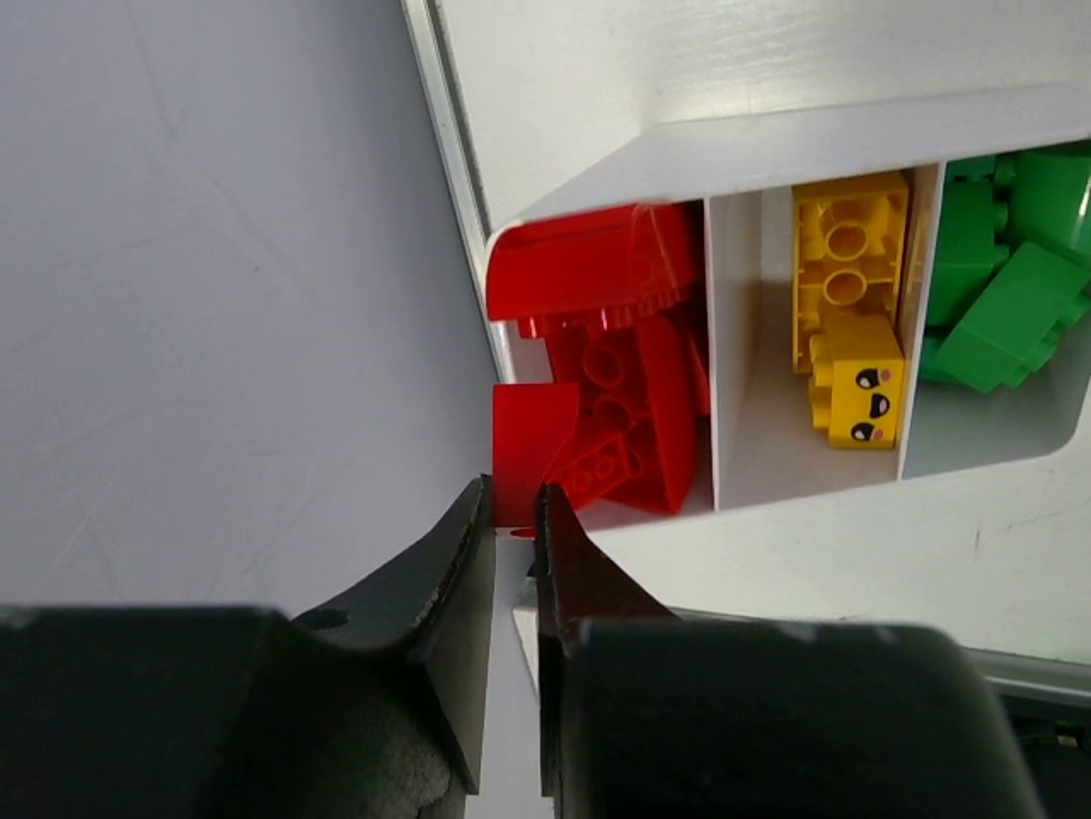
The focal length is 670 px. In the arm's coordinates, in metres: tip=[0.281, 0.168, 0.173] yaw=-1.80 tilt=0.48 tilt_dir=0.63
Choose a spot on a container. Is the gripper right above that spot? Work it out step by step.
Container: pixel (819, 147)
Where the gripper would land: (590, 386)
Error right in the picture: about 0.047 m
Error up in the picture: about 0.060 m
Picture right, in the arm's axes = (cos(yaw), sin(yaw)) = (cos(-1.80), sin(-1.80)) = (-0.227, -0.974)
Picture up, in the arm's axes = (-sin(yaw), cos(yaw)) = (0.974, -0.227)
Move = error right * picture right + error up * picture up = 0.047 * (-0.227, -0.974) + 0.060 * (0.974, -0.227) = (0.048, -0.059) m
New position = tip + move = (0.281, 0.168) + (0.048, -0.059) = (0.329, 0.109) m
Length of the move = sqrt(0.048^2 + (-0.059)^2) = 0.076 m
Lined up (within 0.02 m)? 0.076 >= 0.02, so no
